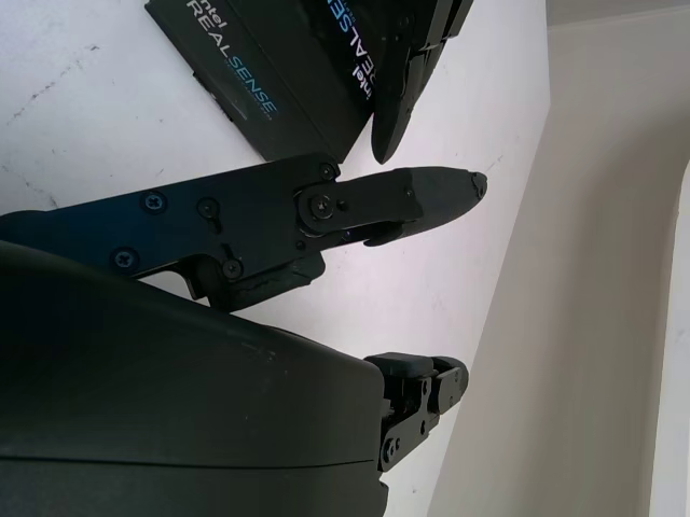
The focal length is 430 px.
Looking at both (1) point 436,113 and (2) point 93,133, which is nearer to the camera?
(2) point 93,133

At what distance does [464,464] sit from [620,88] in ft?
2.770

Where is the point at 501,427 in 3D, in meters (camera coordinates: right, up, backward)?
(0.258, -0.294, -0.738)

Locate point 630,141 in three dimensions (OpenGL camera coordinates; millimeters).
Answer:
(568, 242, -864)

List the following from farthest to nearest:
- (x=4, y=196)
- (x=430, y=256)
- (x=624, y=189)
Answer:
(x=624, y=189) → (x=430, y=256) → (x=4, y=196)

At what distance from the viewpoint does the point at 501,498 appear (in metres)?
0.699

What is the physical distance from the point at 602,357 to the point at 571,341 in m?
0.052

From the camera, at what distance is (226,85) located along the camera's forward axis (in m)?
0.200

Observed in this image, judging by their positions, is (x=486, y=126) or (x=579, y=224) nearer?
(x=486, y=126)

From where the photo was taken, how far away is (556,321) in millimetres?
780

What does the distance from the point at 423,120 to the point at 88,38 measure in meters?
0.330

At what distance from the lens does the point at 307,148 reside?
0.226m

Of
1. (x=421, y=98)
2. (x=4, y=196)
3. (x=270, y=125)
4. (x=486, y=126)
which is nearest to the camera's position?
(x=4, y=196)

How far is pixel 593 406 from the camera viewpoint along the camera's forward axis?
709 millimetres

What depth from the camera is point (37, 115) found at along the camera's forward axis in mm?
150

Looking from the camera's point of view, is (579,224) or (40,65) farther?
(579,224)

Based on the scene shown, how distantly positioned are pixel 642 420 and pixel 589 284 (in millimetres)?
241

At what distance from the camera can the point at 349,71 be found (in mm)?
236

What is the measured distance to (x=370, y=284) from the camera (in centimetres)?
38.8

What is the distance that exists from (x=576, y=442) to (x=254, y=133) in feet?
2.409

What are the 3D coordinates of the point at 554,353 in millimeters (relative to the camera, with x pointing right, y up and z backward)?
(361, -170, -760)

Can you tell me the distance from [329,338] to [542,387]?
1.834 ft

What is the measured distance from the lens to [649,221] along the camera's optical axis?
0.794 metres
